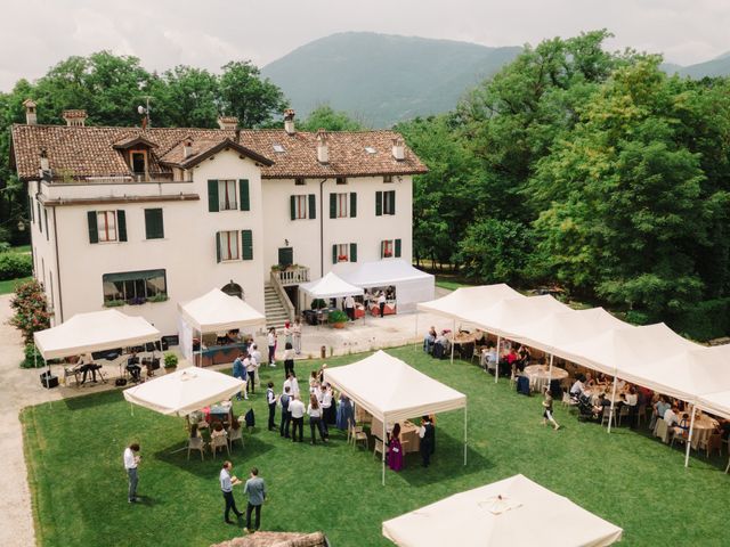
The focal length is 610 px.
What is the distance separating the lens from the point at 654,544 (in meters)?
13.0

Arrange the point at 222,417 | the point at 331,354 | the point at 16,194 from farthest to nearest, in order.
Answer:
the point at 16,194 → the point at 331,354 → the point at 222,417

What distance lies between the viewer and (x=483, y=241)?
1650 inches

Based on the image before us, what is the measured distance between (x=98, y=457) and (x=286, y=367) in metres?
7.68

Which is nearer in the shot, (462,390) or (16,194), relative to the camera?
(462,390)

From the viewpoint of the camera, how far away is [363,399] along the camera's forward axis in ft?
54.0

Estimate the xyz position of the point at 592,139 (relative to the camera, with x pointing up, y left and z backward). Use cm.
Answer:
(777, -1319, -3525)

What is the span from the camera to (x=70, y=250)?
81.8 feet

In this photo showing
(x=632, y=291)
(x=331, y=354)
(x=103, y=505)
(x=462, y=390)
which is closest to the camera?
(x=103, y=505)

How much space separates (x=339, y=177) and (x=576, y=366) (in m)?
16.8

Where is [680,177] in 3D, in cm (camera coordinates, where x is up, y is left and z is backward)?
(473, -1548, -2986)

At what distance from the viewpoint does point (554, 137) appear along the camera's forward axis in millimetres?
41500

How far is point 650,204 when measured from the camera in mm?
30984

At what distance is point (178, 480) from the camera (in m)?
15.6

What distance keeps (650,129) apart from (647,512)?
2215 cm

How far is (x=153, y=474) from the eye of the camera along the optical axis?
15.9 m

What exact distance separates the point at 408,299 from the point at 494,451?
1754cm

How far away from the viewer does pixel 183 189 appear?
2716 cm

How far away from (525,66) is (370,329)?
26374 mm

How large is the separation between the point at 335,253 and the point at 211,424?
18.4 metres

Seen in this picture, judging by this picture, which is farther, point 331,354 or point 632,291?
point 632,291

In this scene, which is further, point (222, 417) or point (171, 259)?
point (171, 259)

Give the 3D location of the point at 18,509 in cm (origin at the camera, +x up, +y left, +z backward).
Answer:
(-563, 823, -1446)
